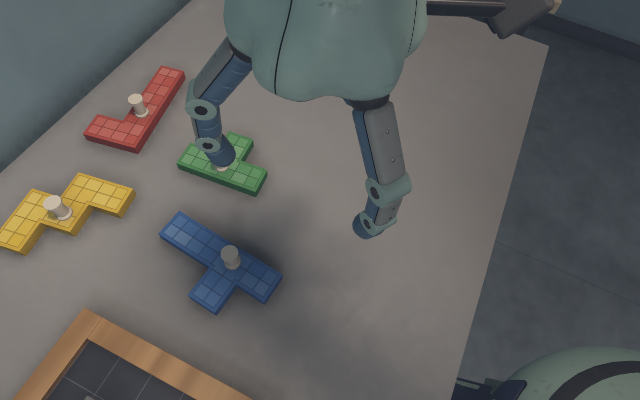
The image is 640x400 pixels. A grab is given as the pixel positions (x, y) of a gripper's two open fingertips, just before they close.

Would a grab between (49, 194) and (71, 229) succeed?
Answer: Yes

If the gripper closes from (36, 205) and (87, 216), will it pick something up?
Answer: Yes

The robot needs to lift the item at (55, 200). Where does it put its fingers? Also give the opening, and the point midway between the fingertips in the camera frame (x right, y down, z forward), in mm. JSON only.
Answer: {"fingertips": [[46, 222], [76, 199]], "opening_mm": 41, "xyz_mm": [-317, 14, 480]}

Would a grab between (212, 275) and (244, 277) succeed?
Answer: No

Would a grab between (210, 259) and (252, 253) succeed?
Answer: Yes

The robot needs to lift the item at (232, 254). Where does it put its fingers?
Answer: [[214, 265], [248, 253]]

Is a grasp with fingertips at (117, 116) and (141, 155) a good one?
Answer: Yes

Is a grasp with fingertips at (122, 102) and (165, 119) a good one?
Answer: Yes

